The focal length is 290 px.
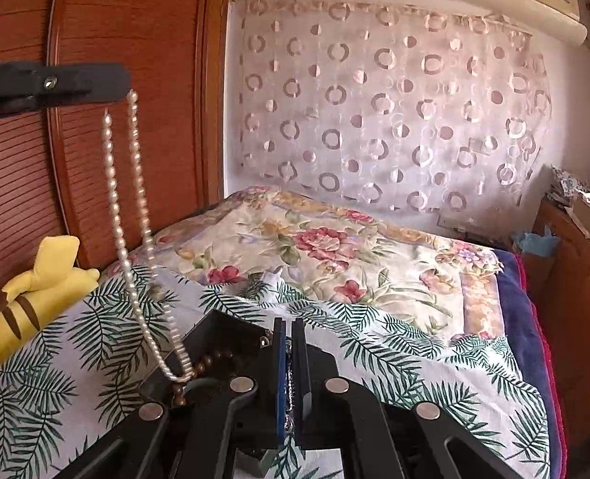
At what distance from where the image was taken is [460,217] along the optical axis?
179.9 centimetres

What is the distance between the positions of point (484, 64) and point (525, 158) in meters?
0.668

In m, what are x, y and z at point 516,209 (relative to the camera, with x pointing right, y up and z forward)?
(1.541, 0.236, 1.577)

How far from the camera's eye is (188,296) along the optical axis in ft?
1.313

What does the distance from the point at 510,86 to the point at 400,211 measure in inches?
48.76

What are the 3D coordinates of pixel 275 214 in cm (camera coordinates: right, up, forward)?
(-8.7, 11.5, 131.4)

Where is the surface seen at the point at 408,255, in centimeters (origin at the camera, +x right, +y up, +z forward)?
(45.9, -6.0, 111.5)

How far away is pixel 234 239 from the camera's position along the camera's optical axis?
3.519 feet

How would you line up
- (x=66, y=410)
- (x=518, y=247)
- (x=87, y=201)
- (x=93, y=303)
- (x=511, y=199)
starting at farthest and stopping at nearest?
(x=511, y=199) > (x=518, y=247) > (x=87, y=201) > (x=93, y=303) > (x=66, y=410)

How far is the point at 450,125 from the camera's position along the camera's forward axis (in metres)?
1.598

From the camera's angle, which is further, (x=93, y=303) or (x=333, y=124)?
(x=333, y=124)

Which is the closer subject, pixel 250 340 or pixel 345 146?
pixel 250 340

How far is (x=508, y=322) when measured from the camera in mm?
754

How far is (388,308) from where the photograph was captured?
0.816 m

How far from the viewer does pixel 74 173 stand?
0.705m

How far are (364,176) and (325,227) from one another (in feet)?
2.899

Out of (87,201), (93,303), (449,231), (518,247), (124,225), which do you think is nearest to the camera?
(93,303)

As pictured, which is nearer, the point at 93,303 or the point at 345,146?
the point at 93,303

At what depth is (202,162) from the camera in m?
1.330

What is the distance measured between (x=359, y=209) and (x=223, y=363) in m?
1.931

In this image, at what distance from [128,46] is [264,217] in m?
0.923

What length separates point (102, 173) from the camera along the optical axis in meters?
0.817

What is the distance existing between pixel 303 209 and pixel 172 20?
106.8 cm
